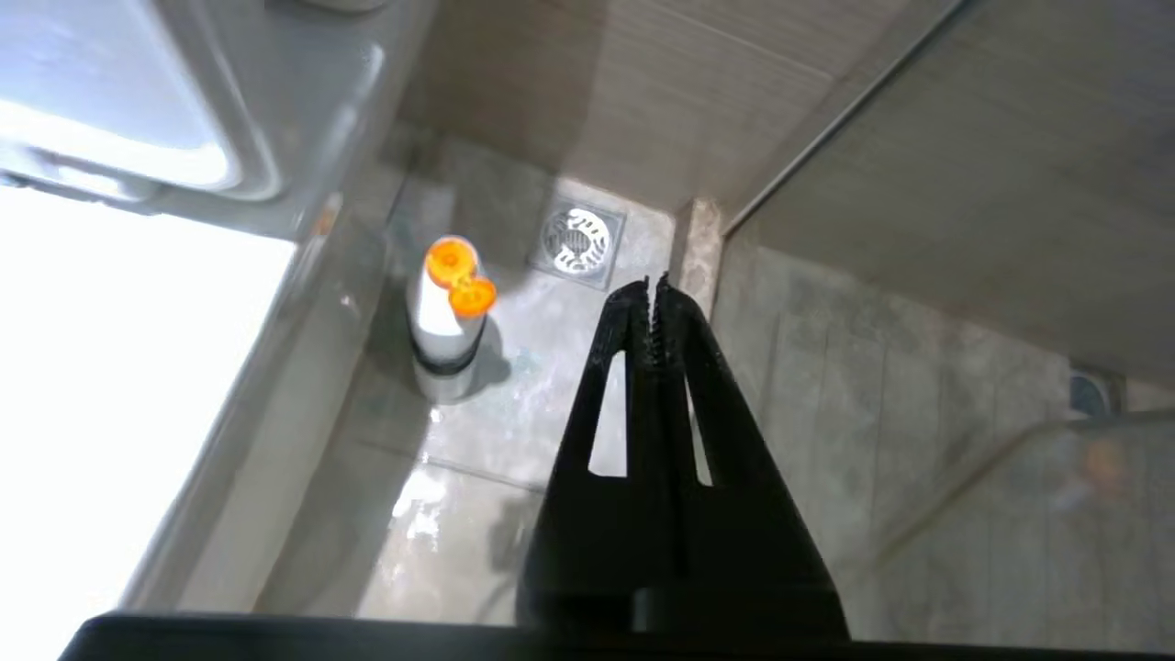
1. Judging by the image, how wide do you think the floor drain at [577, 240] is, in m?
0.094
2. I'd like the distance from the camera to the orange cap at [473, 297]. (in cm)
38.0
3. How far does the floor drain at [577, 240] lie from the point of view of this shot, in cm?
70.4
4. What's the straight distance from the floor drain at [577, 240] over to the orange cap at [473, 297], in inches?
13.4
